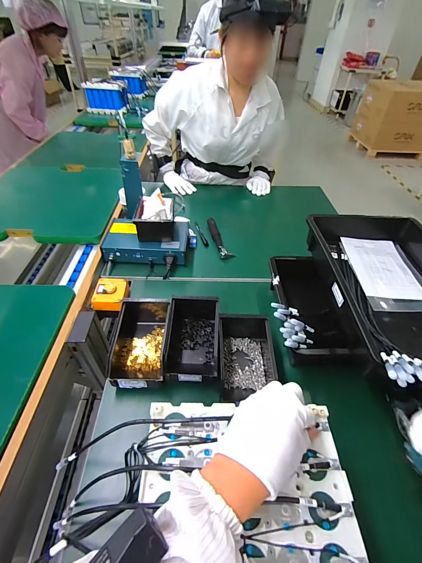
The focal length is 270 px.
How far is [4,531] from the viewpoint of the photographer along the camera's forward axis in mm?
389

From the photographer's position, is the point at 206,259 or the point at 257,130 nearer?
the point at 206,259

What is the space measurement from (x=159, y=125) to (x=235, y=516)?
45.00 inches

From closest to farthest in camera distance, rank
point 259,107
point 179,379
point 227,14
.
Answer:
1. point 179,379
2. point 227,14
3. point 259,107

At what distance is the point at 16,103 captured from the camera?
1475 millimetres

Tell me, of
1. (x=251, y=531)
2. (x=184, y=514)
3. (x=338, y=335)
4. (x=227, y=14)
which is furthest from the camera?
(x=227, y=14)

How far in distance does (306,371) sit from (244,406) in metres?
0.28

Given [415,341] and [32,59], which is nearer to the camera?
[415,341]

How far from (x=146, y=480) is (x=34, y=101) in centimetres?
198.3

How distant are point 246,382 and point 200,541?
0.34 metres

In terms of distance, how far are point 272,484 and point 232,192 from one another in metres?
1.05

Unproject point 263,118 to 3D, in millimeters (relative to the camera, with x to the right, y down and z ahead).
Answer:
(190, -591, 993)

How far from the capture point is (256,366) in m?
0.57

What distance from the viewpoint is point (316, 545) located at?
0.921 feet

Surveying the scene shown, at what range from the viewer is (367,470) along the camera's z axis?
18.08 inches

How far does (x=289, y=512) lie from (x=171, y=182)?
1071mm

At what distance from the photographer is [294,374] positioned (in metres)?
0.57

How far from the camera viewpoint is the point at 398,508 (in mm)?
418

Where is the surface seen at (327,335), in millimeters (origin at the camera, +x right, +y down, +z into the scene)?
(252, 117, 591)

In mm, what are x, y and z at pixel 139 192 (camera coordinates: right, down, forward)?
(-224, -277, 852)

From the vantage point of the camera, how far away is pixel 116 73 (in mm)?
1944

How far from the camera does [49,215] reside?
1203 mm
